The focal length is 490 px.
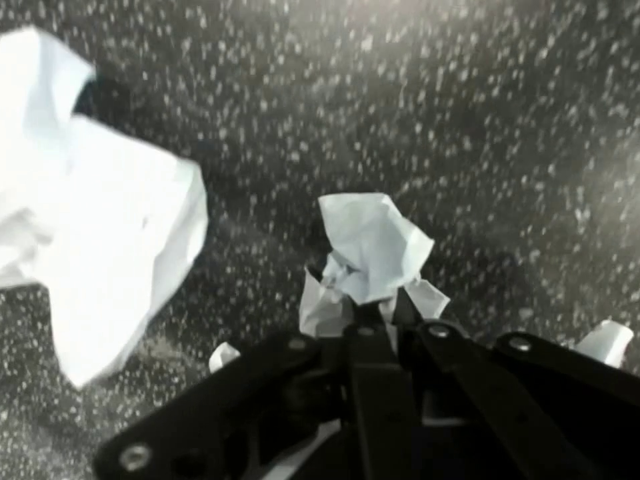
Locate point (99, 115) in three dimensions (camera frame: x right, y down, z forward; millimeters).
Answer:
(-84, -47, 181)

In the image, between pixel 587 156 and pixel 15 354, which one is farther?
pixel 15 354

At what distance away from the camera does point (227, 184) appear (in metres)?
0.183

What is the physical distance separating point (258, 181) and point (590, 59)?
0.113 meters

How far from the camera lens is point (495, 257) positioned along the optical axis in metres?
0.178

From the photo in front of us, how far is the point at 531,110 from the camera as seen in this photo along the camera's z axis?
16.1 cm

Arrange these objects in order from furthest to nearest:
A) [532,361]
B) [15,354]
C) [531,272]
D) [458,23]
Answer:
[15,354] → [531,272] → [458,23] → [532,361]

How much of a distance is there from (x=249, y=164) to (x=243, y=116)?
1.7 cm

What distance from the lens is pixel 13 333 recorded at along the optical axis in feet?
0.719

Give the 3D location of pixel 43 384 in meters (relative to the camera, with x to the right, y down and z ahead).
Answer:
(-0.133, 0.070, 0.226)

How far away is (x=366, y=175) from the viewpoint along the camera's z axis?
0.574 ft

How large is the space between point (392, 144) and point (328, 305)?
0.195 ft

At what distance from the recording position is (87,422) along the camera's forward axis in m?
0.230

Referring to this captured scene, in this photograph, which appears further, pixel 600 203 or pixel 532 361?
pixel 600 203

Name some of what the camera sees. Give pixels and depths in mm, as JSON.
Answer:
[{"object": "crumpled paper scrap", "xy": [370, 247], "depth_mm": 158}]

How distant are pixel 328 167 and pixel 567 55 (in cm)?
8.1

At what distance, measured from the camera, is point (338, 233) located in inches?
6.56

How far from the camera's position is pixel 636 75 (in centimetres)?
15.5
